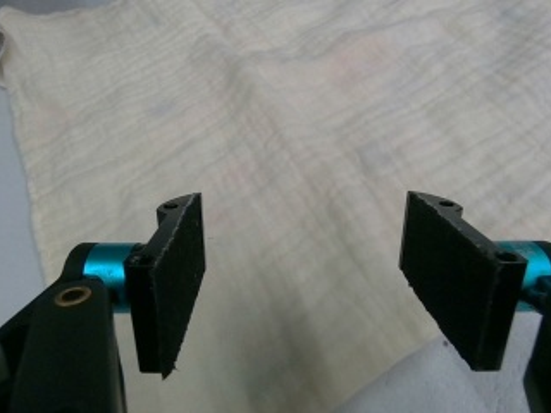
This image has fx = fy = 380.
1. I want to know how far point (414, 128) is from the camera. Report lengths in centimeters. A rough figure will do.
17 cm
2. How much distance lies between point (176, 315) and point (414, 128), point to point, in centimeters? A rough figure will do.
14 cm
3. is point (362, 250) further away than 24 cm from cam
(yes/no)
no
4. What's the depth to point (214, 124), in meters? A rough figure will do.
0.19 m
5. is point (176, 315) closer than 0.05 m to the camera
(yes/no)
no
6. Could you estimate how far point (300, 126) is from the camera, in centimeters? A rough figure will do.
18 cm
